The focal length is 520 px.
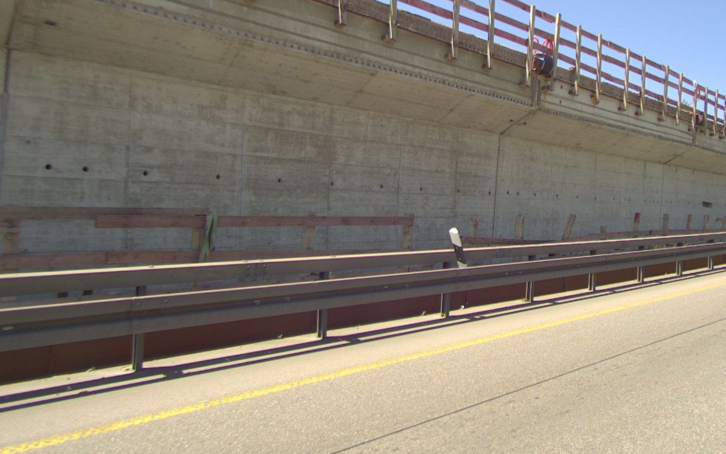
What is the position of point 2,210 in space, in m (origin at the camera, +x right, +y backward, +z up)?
(-3.78, -5.87, 0.18)

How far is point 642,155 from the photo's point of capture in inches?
694

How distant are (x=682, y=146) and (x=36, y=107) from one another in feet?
62.2

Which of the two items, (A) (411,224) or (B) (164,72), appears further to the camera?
(A) (411,224)

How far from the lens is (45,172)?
7485 mm

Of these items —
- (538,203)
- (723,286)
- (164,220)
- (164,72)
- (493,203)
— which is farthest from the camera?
(538,203)

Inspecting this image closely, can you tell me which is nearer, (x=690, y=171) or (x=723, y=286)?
(x=723, y=286)

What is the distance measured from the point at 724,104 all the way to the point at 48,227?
22.4 meters

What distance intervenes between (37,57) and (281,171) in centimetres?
384

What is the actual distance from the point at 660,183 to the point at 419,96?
12942mm

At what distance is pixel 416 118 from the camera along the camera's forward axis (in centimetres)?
1128

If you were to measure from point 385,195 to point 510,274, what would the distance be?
153 inches

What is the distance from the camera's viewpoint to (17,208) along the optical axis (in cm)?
595

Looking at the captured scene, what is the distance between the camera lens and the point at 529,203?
13884 mm

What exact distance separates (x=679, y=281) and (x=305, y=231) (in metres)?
7.91

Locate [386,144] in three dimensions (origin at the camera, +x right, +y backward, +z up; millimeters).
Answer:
(507, -10887, 1669)

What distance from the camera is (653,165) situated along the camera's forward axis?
60.2ft

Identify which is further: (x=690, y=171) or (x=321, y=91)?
(x=690, y=171)

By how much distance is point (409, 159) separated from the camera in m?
11.3

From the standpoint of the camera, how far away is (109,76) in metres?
7.82

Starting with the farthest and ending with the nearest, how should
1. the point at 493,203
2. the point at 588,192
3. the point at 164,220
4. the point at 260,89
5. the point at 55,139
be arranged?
the point at 588,192
the point at 493,203
the point at 260,89
the point at 55,139
the point at 164,220

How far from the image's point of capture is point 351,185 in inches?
409

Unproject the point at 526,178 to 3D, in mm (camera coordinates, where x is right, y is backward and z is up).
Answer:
(4417, -13797, 1246)
